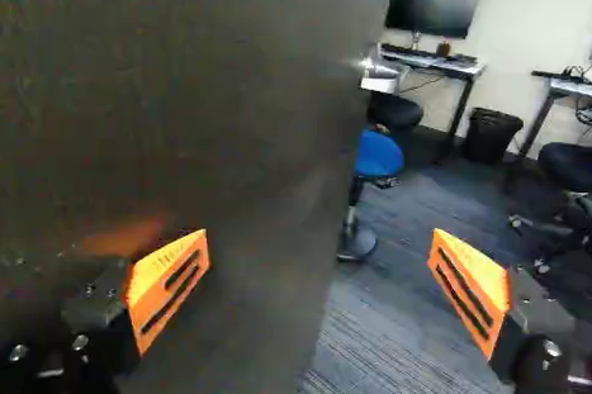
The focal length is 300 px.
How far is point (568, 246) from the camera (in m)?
1.59
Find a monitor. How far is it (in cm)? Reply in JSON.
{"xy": [439, 10], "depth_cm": 240.8}
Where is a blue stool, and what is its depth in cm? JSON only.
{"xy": [379, 160], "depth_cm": 121.1}
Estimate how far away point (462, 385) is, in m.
1.02
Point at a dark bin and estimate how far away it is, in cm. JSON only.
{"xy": [492, 131], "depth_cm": 242.9}
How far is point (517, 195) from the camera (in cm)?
215.2
